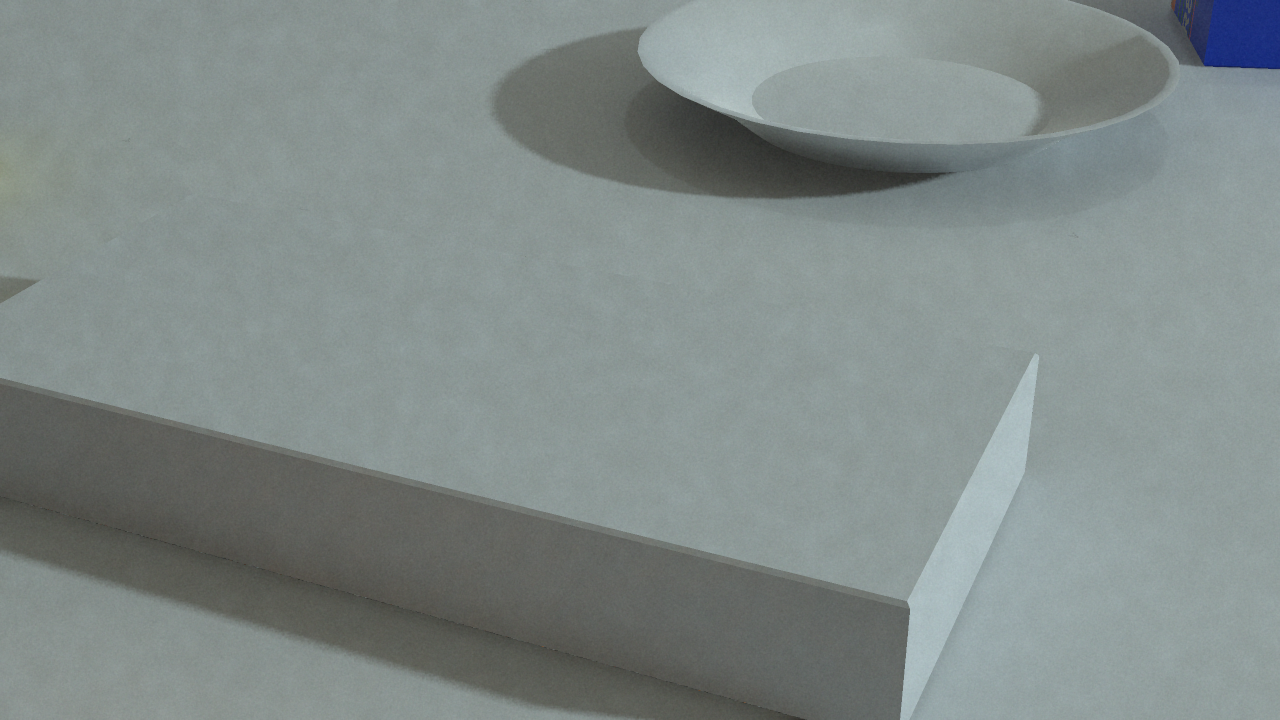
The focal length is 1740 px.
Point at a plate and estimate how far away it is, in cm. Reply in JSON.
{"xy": [910, 75], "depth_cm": 58.4}
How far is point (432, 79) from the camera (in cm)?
59.1
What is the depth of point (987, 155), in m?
0.50
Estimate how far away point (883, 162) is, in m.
0.51
